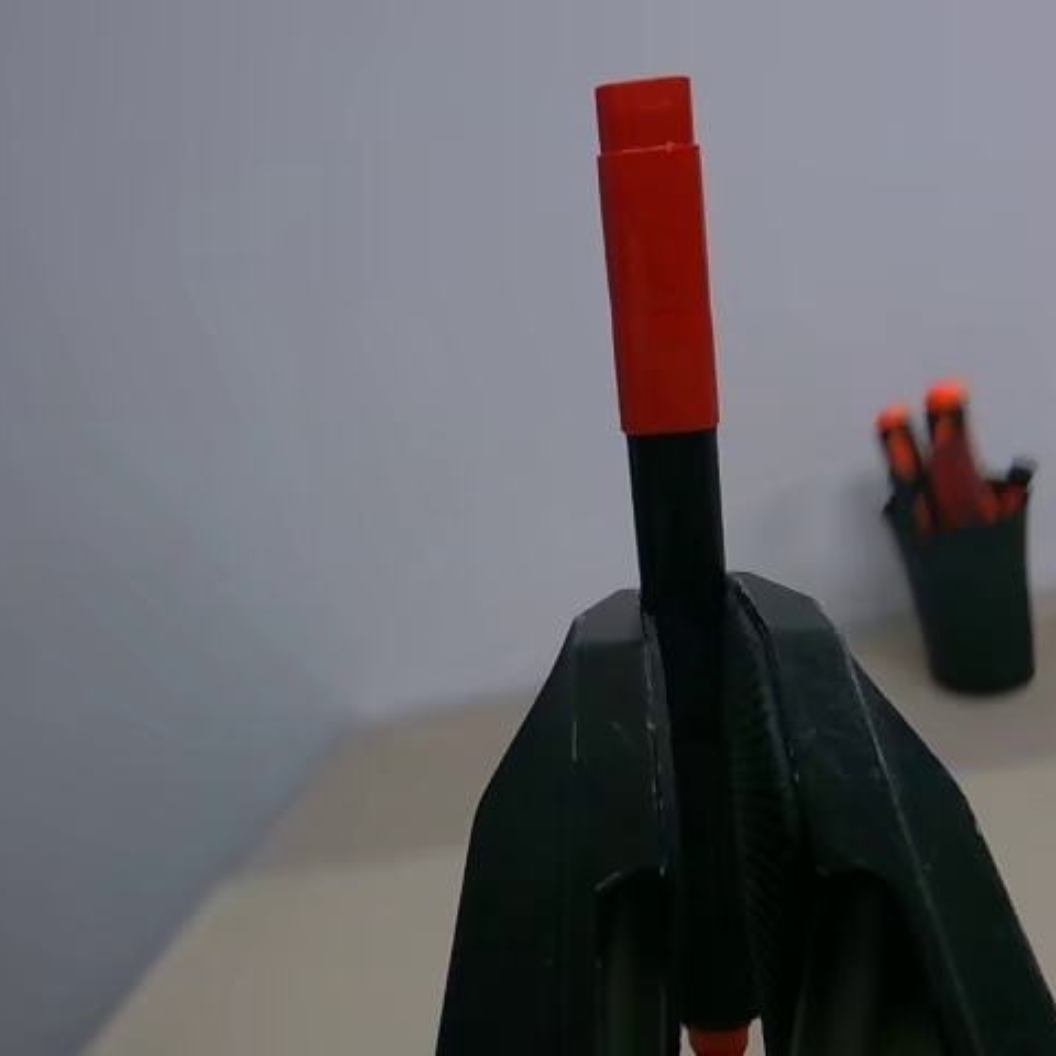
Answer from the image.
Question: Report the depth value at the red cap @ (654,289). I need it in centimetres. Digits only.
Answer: 8.7

